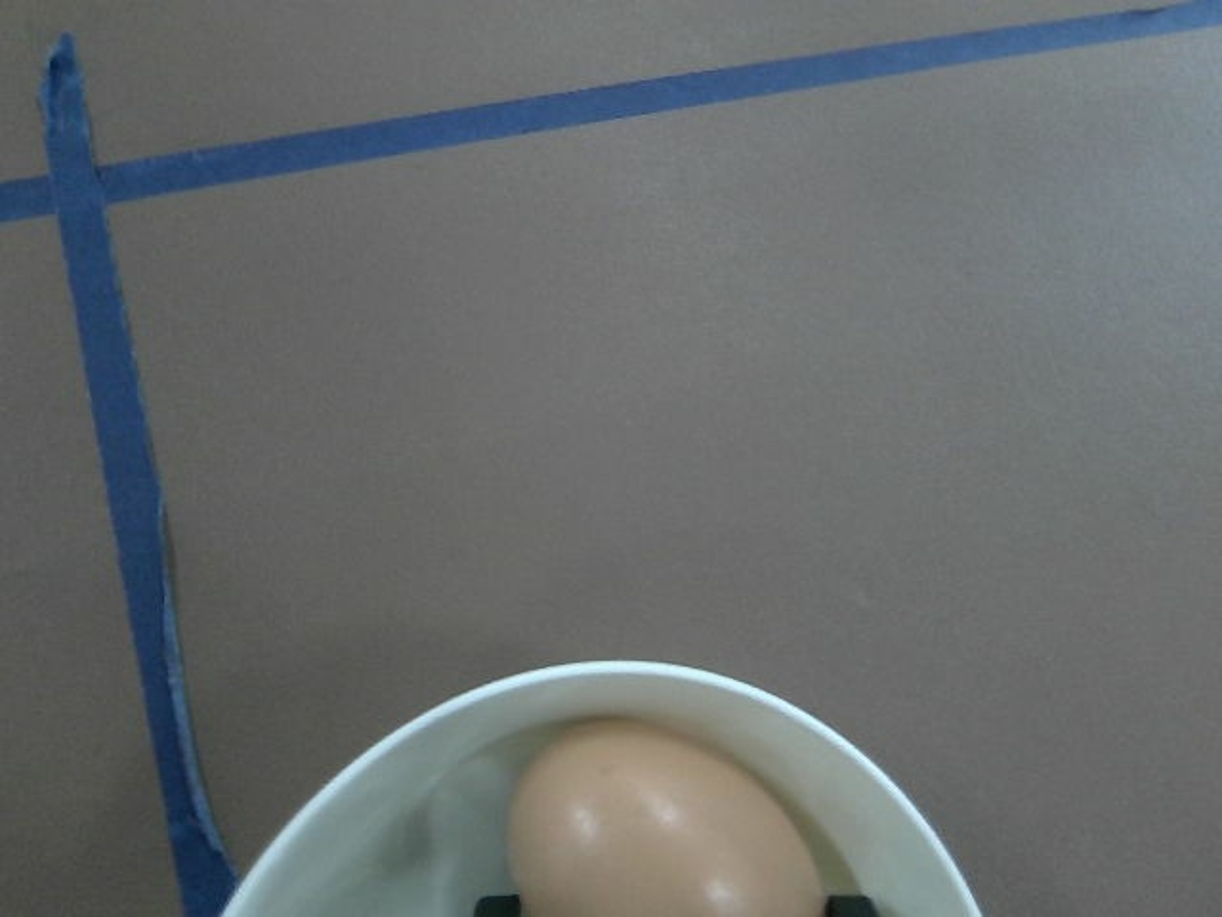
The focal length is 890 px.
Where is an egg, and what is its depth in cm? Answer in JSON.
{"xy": [634, 820], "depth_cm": 13.9}
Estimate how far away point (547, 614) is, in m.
0.183
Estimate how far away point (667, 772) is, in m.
0.144
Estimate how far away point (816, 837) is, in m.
0.154
